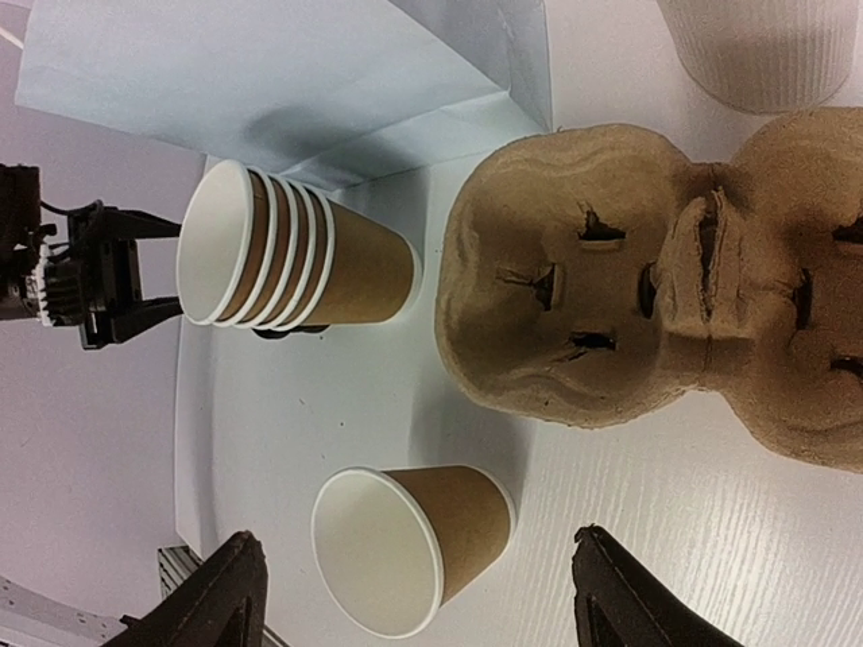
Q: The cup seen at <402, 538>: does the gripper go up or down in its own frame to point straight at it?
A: down
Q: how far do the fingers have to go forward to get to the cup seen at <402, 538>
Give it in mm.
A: 84 mm
